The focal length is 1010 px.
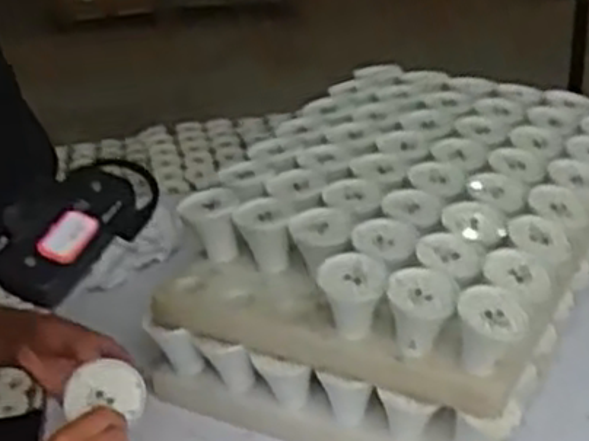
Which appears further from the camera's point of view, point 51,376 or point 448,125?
point 448,125

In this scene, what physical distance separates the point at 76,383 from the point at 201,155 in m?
1.518

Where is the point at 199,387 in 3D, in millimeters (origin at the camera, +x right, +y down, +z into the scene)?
(-99, 174, 1046)

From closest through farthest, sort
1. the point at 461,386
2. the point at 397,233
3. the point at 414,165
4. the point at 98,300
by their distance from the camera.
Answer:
1. the point at 461,386
2. the point at 397,233
3. the point at 414,165
4. the point at 98,300

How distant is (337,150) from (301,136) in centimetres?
6.2

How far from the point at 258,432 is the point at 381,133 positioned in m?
0.403

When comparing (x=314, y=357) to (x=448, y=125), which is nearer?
(x=314, y=357)

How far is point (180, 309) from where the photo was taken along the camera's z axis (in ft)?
3.356

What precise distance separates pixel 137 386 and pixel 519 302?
0.337m

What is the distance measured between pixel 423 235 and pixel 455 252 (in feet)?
0.128

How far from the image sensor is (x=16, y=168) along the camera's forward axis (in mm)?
641

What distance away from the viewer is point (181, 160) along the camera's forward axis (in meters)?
2.317

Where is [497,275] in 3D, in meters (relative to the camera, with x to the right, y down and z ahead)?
(0.188, 0.051, 0.927)

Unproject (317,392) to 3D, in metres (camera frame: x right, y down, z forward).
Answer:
(0.022, 0.169, 0.983)

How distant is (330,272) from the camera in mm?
900

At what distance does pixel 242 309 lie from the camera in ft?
3.298

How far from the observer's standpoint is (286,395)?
0.997 m

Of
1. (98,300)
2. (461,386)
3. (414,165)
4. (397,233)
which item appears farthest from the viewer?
(98,300)

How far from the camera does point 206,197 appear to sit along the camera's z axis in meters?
1.079

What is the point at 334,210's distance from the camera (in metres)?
1.025

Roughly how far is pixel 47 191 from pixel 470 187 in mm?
522

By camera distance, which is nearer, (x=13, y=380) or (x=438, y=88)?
(x=13, y=380)

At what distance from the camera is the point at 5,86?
0.623 m
